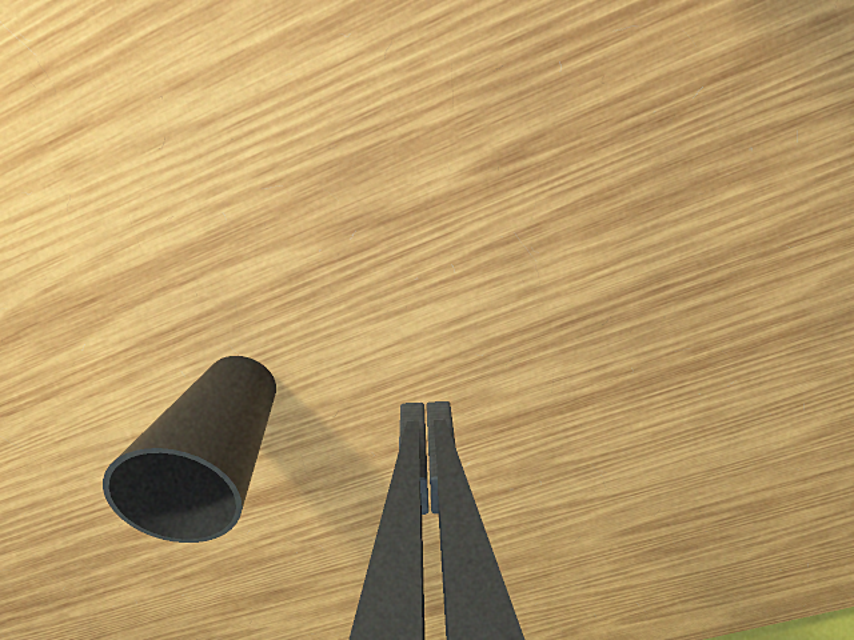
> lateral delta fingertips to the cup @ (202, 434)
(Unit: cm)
left 11.2 centimetres
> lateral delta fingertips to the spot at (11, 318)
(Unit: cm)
left 26.3 centimetres
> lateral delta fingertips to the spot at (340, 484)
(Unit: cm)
left 6.5 centimetres
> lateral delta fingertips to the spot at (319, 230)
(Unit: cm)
left 6.0 centimetres
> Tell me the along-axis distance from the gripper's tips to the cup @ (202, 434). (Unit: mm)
30 millimetres
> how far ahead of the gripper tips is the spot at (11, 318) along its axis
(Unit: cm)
11.5 centimetres
